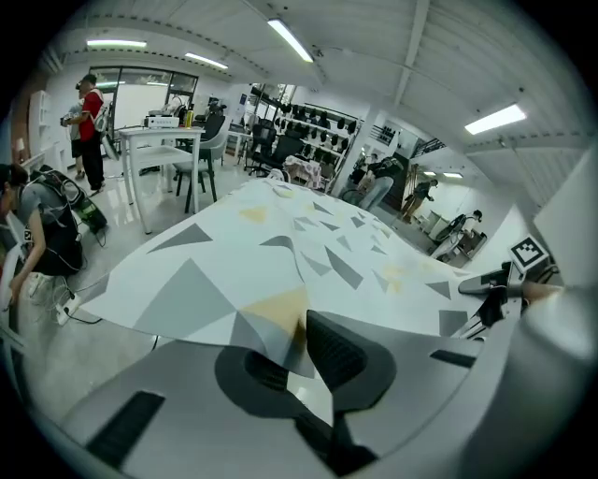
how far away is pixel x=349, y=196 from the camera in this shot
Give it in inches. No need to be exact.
133 inches
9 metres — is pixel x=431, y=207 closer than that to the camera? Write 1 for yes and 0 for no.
1
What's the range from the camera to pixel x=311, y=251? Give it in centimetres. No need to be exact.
30 centimetres
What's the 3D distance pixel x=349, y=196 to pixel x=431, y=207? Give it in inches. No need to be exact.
127 inches
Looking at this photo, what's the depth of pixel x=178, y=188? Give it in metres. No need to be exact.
1.27 metres
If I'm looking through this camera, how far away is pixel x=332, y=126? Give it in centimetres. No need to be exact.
278 centimetres
